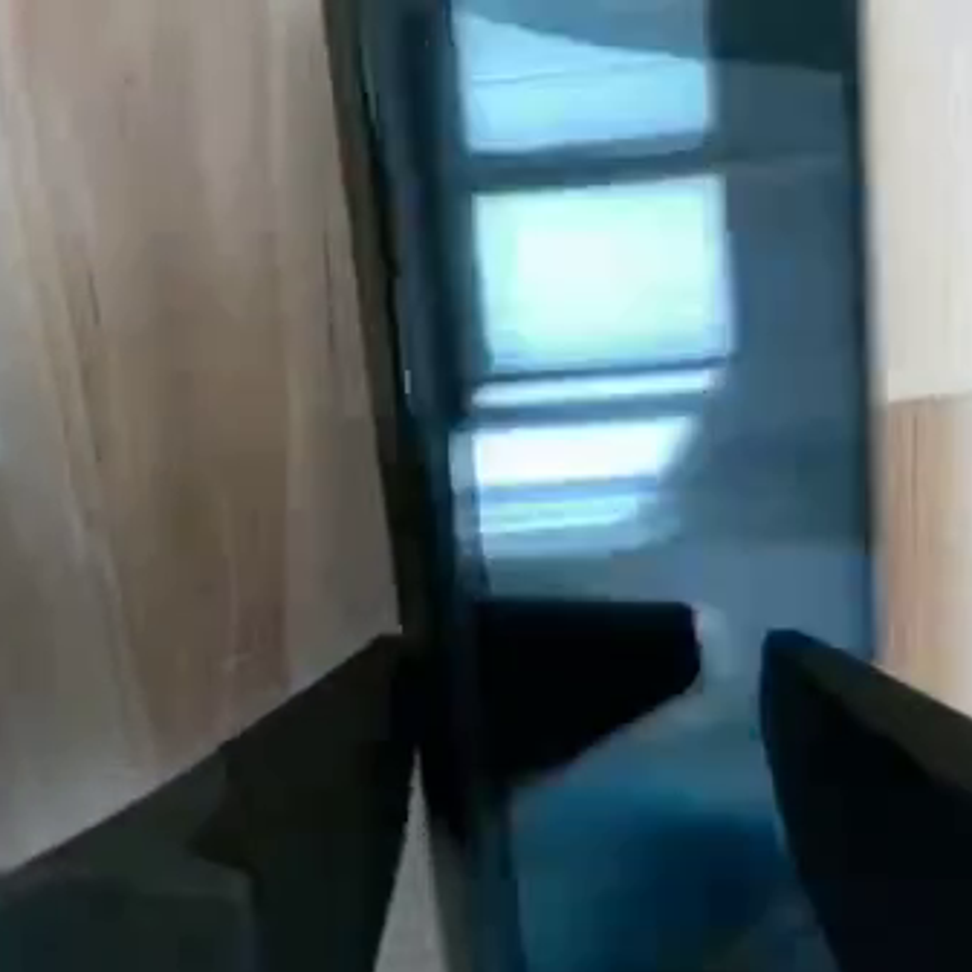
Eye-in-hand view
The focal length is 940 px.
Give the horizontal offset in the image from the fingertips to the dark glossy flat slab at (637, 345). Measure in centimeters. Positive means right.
+0.4
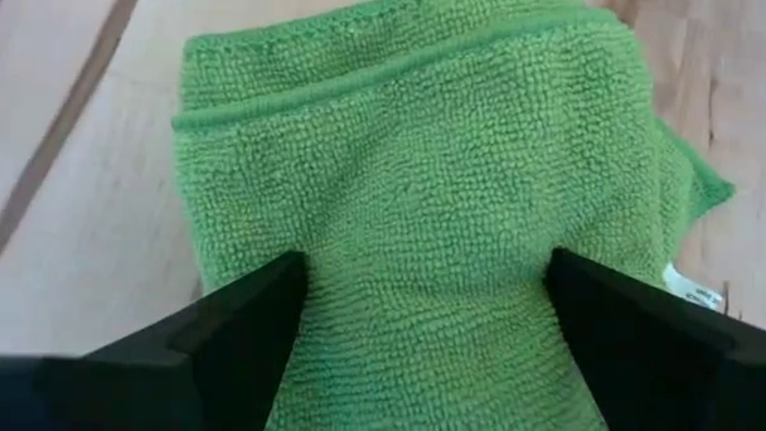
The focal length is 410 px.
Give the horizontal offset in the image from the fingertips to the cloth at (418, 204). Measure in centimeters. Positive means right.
-0.5
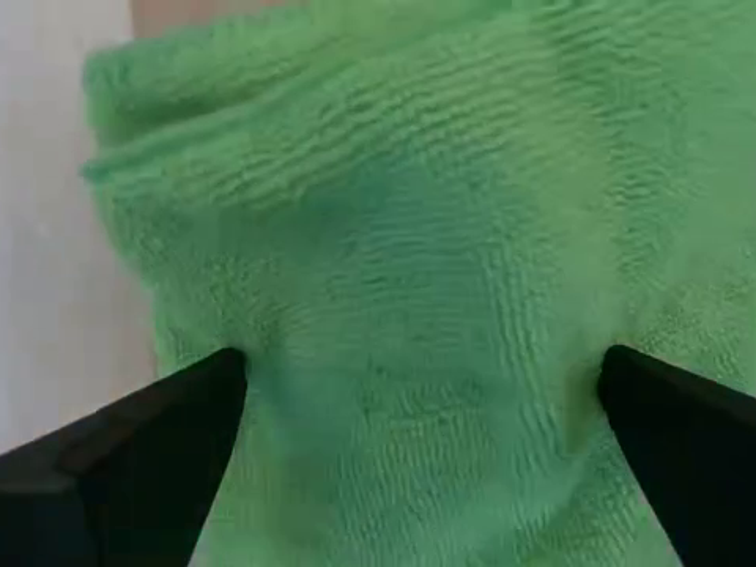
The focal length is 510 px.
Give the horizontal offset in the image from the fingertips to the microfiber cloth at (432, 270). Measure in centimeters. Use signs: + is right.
-0.1
